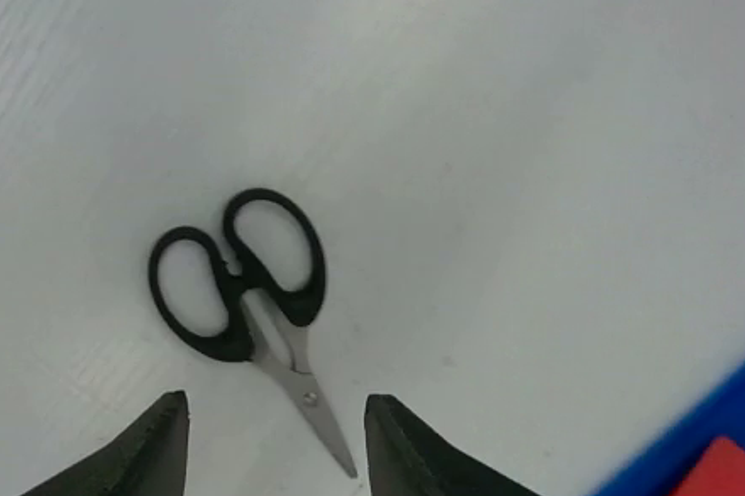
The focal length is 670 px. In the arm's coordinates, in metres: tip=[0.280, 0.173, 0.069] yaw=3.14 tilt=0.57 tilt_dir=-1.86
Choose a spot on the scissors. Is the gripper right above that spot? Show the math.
Scissors: pixel (251, 307)
Going straight down, the gripper lands at: (233, 307)
Gap right in the image: about 0.007 m
Gap up in the image: about 0.000 m
Image right, in the arm's axes = (cos(yaw), sin(yaw)) = (cos(3.14), sin(3.14)) = (-1.000, 0.002)
Image up, in the arm's axes = (-sin(yaw), cos(yaw)) = (-0.002, -1.000)
Move = gap right * image right + gap up * image up = 0.007 * (-1.000, 0.002) + 0.000 * (-0.002, -1.000) = (-0.007, 0.000) m
Goal = tip + move = (0.280, 0.173) + (-0.007, 0.000) = (0.273, 0.173) m
Length of the move = sqrt((-0.007)^2 + 0.000^2) = 0.007 m
Lined up (within 0.02 m)? 0.007 < 0.02, so yes
